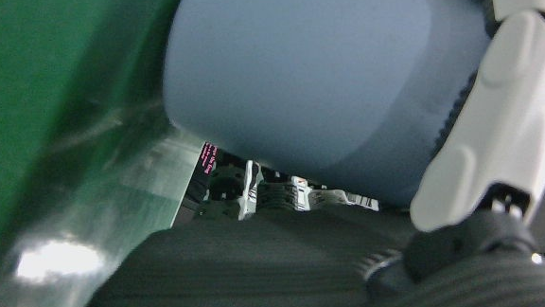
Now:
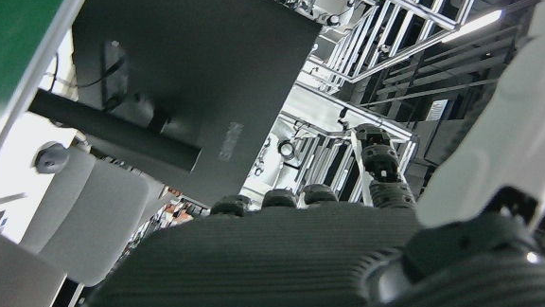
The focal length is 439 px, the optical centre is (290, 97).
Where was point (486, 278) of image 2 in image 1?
on the gripper
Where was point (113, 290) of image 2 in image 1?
on the gripper
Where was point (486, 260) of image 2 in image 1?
on the gripper
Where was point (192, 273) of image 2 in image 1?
on the gripper
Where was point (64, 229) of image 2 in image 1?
out of view
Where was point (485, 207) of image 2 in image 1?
on the gripper
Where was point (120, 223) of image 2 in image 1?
out of view
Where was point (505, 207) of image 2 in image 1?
on the gripper
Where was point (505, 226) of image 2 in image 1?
on the gripper
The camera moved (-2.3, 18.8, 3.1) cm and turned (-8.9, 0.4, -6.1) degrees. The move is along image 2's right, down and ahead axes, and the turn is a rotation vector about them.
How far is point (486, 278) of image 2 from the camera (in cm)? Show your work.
Match in image 1: it moves with the camera, so can't triangulate
Depth by eye ≈ 6.7 cm
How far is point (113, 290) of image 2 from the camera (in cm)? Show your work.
Match in image 1: it moves with the camera, so can't triangulate
Depth by eye ≈ 8.7 cm
